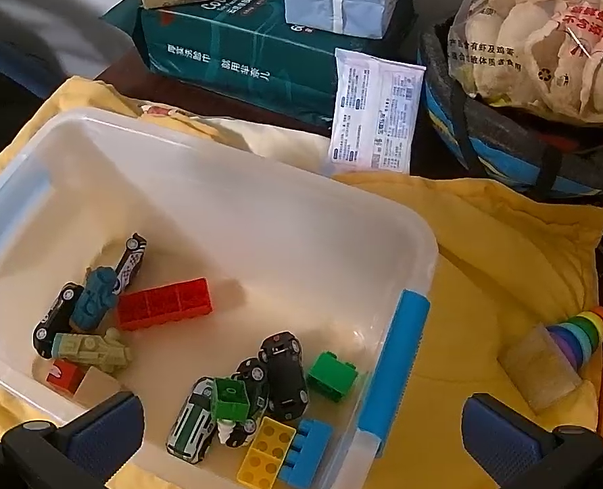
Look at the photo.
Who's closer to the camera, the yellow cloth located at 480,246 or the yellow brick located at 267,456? The yellow brick
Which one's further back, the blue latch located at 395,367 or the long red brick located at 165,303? The long red brick
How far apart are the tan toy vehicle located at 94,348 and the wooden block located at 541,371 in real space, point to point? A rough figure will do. 0.34 m
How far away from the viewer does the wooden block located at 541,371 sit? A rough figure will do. 0.35 m
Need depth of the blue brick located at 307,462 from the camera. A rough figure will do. 0.32 m
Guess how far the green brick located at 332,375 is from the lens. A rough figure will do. 0.35 m
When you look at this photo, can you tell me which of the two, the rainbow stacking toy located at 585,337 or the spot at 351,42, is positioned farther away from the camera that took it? The spot at 351,42
